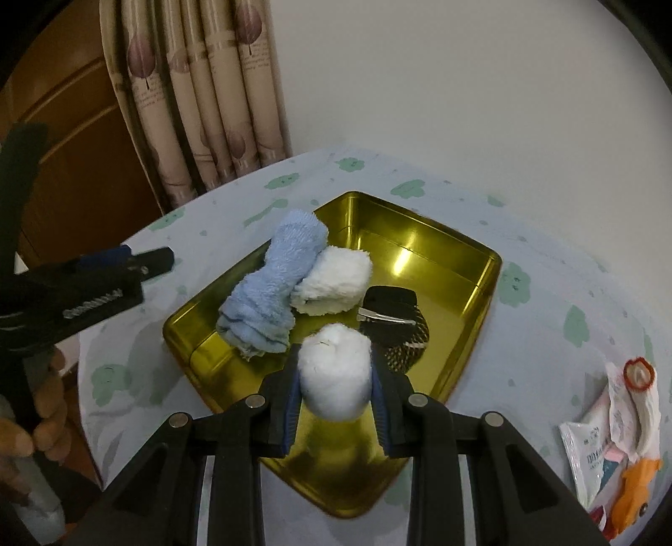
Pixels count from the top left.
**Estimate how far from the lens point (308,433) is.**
That's 16 centimeters.

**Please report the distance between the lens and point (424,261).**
About 26 centimeters from the camera.

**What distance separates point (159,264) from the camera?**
Roughly 15 centimeters from the viewpoint.

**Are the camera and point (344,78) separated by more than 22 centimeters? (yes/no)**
yes

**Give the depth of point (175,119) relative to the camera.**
That's 48 centimeters.

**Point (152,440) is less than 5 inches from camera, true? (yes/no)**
yes

